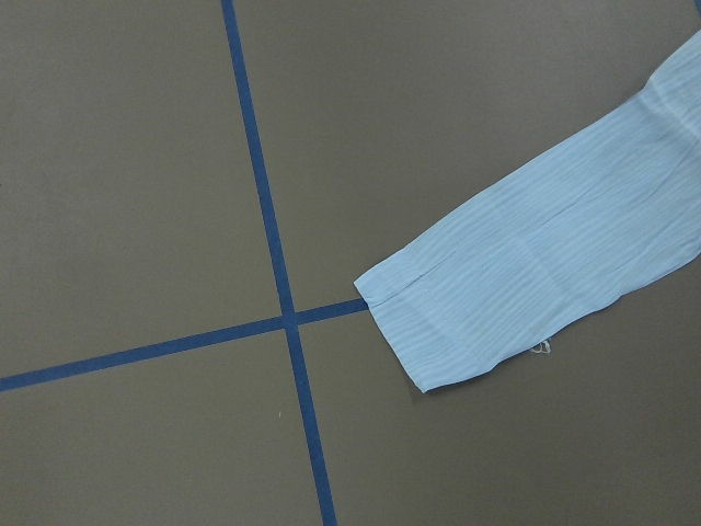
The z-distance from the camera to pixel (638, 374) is 15.1 inches.
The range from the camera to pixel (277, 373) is 15.2 inches.
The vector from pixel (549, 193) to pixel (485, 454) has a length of 8.2 inches.
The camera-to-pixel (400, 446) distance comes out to 14.8 inches.
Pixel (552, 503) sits 14.5 inches from the camera.
